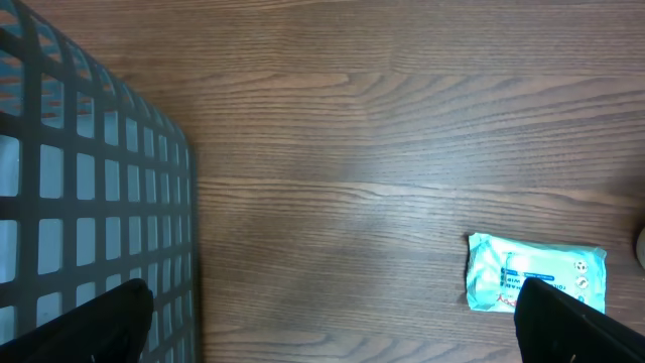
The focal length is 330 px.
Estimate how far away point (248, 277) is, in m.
0.360
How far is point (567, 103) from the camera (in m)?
0.344
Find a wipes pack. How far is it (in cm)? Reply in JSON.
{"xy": [507, 260], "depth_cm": 31.4}
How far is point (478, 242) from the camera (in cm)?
32.6
